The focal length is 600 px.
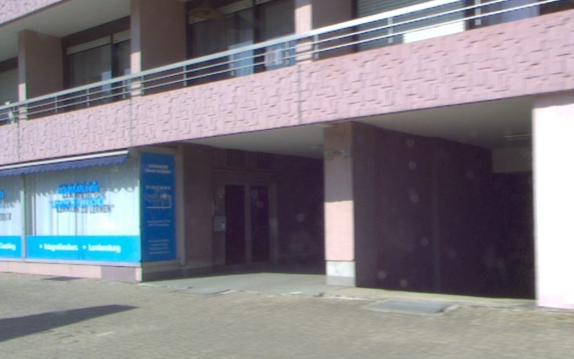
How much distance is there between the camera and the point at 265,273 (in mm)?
12717

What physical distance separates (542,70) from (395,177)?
15.2 ft

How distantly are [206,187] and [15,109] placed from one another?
5661 millimetres

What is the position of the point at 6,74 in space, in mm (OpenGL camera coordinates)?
(-7871, 2835, -18510)

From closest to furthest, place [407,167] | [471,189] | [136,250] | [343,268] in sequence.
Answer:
[343,268] < [407,167] < [136,250] < [471,189]

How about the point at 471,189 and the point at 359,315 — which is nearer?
the point at 359,315

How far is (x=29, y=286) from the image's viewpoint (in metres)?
12.4

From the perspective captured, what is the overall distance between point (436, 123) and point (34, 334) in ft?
22.6

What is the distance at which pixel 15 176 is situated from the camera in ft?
53.3

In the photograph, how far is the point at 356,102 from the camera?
8871 millimetres

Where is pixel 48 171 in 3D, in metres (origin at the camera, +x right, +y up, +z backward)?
(-5.46, 0.15, -14.88)

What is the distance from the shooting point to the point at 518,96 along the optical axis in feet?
23.7

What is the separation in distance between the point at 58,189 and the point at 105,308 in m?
6.00

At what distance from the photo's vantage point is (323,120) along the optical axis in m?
9.26

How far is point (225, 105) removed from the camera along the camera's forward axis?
10.7 meters

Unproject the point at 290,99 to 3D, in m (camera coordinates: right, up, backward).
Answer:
(0.08, 1.20, -9.70)

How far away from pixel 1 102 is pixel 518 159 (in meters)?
14.5

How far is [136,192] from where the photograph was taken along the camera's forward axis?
12.8 m

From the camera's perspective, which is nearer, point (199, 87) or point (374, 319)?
point (374, 319)

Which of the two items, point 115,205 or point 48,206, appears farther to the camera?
point 48,206

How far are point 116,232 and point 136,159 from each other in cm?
160

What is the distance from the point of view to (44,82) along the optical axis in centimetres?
1566

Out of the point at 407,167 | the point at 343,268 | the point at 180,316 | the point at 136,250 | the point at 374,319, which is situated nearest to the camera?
the point at 374,319
